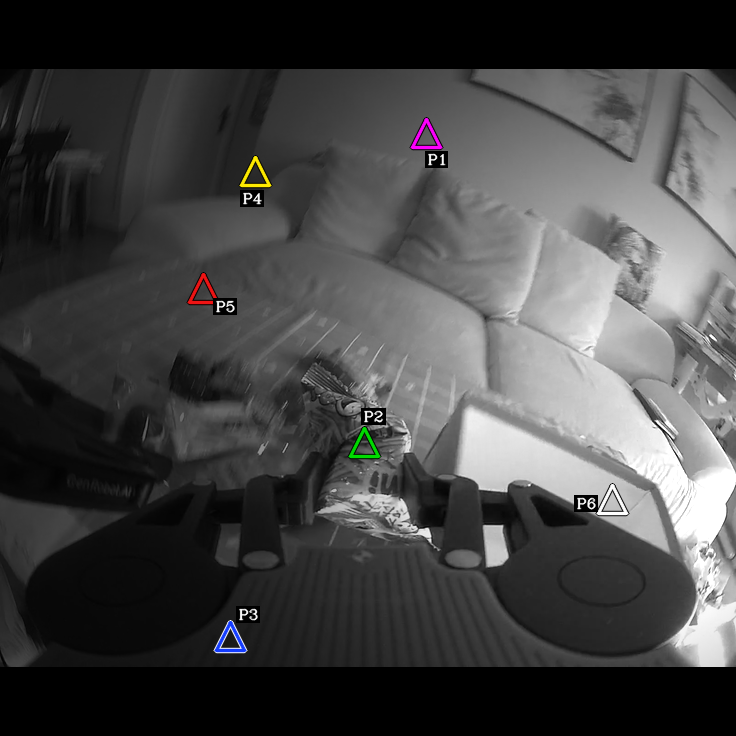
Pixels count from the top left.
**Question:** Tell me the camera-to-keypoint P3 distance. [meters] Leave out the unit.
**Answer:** 0.04

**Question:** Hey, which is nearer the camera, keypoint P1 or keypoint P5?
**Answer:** keypoint P5

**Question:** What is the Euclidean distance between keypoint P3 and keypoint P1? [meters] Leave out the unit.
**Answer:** 1.57

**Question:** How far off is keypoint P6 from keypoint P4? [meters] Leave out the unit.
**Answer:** 1.81

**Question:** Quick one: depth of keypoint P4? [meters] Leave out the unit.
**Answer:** 1.42

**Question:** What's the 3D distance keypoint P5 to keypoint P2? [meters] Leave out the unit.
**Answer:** 0.60

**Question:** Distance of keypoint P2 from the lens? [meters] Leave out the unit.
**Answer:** 0.14

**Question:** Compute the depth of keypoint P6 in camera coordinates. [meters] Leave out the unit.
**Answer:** 0.33

